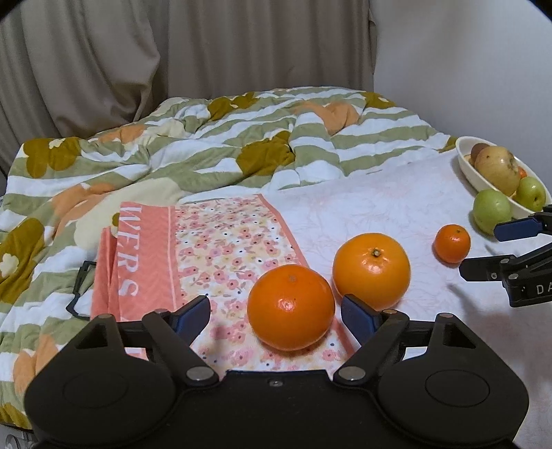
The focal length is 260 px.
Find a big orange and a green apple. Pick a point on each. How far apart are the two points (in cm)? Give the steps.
Big orange: at (290, 303), depth: about 15.0 cm
Green apple: at (491, 204), depth: about 20.4 cm
Gap in the image plane: about 23.8 cm
Depth gap = 20.4 - 15.0 = 5.4 cm
Distance = sqrt(gap in the image plane^2 + depth gap^2) = sqrt(23.8^2 + 5.4^2) = 24.4 cm
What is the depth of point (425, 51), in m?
0.763
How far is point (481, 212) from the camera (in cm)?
21.5
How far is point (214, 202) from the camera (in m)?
0.309
